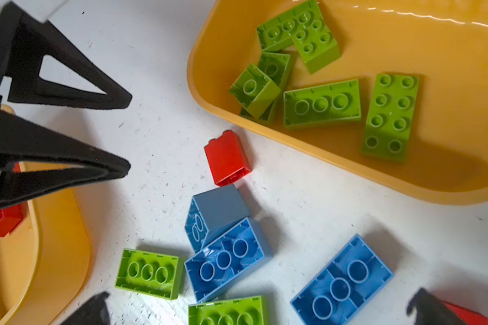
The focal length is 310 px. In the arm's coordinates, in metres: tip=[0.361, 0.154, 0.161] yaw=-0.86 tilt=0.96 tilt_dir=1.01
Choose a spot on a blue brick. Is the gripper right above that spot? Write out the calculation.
Blue brick: pixel (356, 274)
Going straight down, the gripper lands at: (333, 296)
Offset right in the image ≈ 0.016 m
Offset up in the image ≈ 0.013 m
Image right, in the arm's axes = (cos(yaw), sin(yaw)) = (cos(-0.86), sin(-0.86)) = (0.652, -0.758)
Image up, in the arm's axes = (-sin(yaw), cos(yaw)) = (0.758, 0.652)
Move = offset right × image right + offset up × image up = 0.016 × (0.652, -0.758) + 0.013 × (0.758, 0.652) = (0.020, -0.004) m
Goal = tip + move = (0.361, 0.154) + (0.020, -0.004) = (0.381, 0.150) m
Distance to move = √(0.020² + (-0.004)²) = 0.02040 m
Lined up (within 0.02 m)? 0.02040 ≥ 0.02, so no
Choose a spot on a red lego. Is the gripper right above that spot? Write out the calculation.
Red lego: pixel (225, 157)
Going straight down, the gripper lands at: (333, 296)
Offset right in the image ≈ -0.086 m
Offset up in the image ≈ 0.104 m
Image right, in the arm's axes = (cos(yaw), sin(yaw)) = (cos(-0.86), sin(-0.86)) = (0.652, -0.758)
Image up, in the arm's axes = (-sin(yaw), cos(yaw)) = (0.758, 0.652)
Move = offset right × image right + offset up × image up = -0.086 × (0.652, -0.758) + 0.104 × (0.758, 0.652) = (0.023, 0.133) m
Goal = tip + move = (0.361, 0.154) + (0.023, 0.133) = (0.384, 0.287) m
Distance to move = √(0.023² + 0.133²) = 0.135 m
Lined up (within 0.02 m)? 0.135 ≥ 0.02, so no
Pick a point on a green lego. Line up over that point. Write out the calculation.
Green lego: pixel (225, 324)
Going straight down, the gripper lands at: (333, 296)
Offset right in the image ≈ -0.086 m
Offset up in the image ≈ -0.019 m
Image right, in the arm's axes = (cos(yaw), sin(yaw)) = (cos(-0.86), sin(-0.86)) = (0.652, -0.758)
Image up, in the arm's axes = (-sin(yaw), cos(yaw)) = (0.758, 0.652)
Move = offset right × image right + offset up × image up = -0.086 × (0.652, -0.758) + (-0.019) × (0.758, 0.652) = (-0.070, 0.053) m
Goal = tip + move = (0.361, 0.154) + (-0.070, 0.053) = (0.291, 0.207) m
Distance to move = √((-0.070)² + 0.053²) = 0.088 m
Lined up to begin with (within 0.02 m)? 0.088 ≥ 0.02, so no
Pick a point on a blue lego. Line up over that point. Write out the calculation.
Blue lego: pixel (216, 210)
Going straight down, the gripper lands at: (333, 296)
Offset right in the image ≈ -0.085 m
Offset up in the image ≈ 0.057 m
Image right, in the arm's axes = (cos(yaw), sin(yaw)) = (cos(-0.86), sin(-0.86)) = (0.652, -0.758)
Image up, in the arm's axes = (-sin(yaw), cos(yaw)) = (0.758, 0.652)
Move = offset right × image right + offset up × image up = -0.085 × (0.652, -0.758) + 0.057 × (0.758, 0.652) = (-0.012, 0.102) m
Goal = tip + move = (0.361, 0.154) + (-0.012, 0.102) = (0.349, 0.256) m
Distance to move = √((-0.012)² + 0.102²) = 0.103 m
Lined up to begin with (within 0.02 m)? 0.103 ≥ 0.02, so no
